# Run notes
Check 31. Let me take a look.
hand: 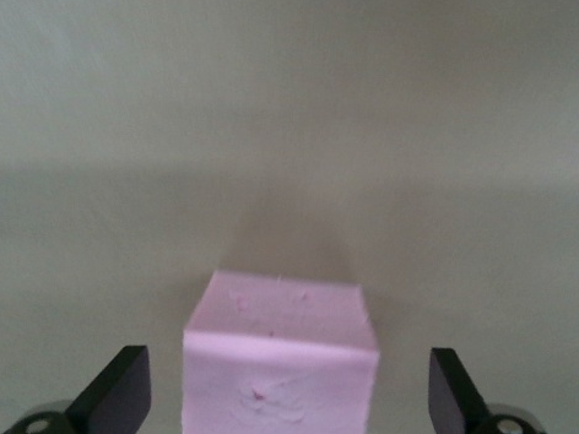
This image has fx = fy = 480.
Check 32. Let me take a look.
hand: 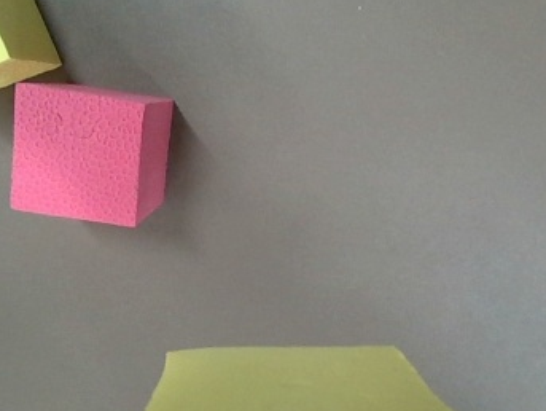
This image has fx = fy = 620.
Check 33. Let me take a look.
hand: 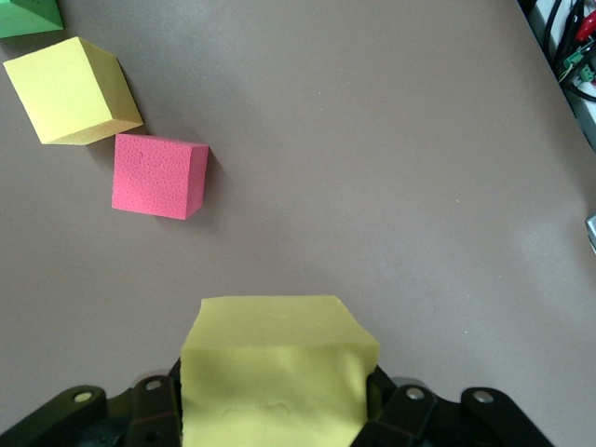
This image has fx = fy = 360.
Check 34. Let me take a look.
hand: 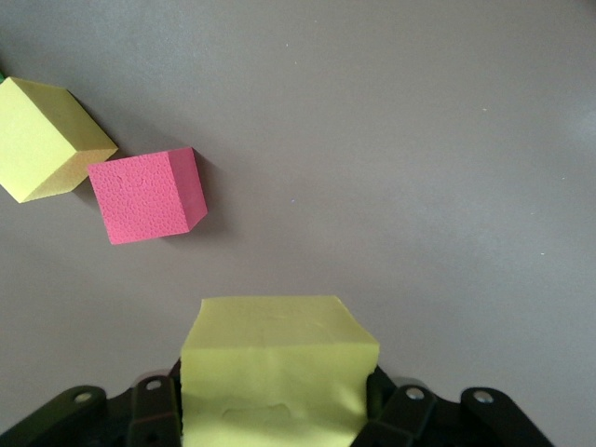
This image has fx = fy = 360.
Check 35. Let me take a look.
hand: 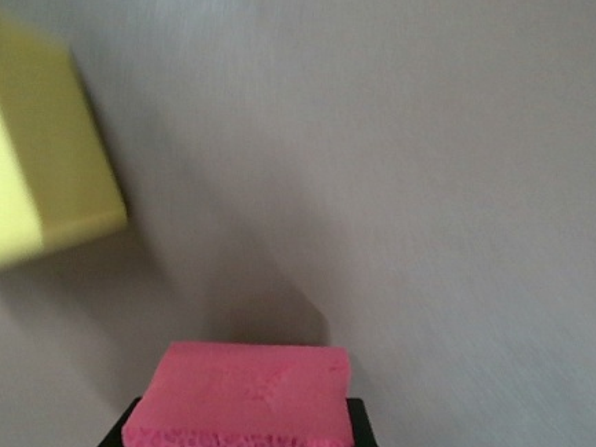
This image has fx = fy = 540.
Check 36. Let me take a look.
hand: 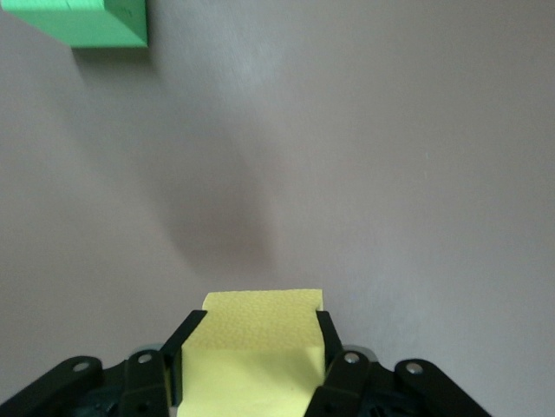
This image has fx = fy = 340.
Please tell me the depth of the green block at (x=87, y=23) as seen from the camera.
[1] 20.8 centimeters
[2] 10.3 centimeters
1
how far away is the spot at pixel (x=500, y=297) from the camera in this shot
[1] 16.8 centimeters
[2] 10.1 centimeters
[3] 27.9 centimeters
3
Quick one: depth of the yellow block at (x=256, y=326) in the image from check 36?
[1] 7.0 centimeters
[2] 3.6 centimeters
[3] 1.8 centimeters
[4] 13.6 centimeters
4
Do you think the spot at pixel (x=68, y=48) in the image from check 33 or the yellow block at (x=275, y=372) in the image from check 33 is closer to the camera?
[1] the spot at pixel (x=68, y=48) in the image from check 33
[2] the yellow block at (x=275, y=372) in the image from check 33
2
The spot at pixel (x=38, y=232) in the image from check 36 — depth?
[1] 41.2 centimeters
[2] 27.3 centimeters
2
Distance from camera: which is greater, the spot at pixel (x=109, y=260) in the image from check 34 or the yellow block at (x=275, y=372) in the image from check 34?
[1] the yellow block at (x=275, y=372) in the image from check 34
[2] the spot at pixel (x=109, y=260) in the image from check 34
2
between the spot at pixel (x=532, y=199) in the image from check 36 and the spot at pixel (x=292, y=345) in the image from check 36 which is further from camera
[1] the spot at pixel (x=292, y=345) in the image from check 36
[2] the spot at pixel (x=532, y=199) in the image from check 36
2
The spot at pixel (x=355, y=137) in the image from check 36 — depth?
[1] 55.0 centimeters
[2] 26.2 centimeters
2
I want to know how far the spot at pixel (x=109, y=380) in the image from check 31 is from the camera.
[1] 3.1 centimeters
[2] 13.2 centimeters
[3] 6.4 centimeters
2
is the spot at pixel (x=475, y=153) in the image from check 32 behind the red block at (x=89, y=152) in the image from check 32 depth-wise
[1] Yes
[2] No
1
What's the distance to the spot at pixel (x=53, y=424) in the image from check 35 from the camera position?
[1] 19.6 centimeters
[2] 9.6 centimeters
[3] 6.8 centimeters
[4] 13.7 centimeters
1
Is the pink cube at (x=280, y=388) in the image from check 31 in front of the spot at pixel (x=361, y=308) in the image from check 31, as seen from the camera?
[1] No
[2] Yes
2
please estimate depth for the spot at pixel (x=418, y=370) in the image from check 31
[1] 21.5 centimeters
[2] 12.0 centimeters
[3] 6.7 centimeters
1
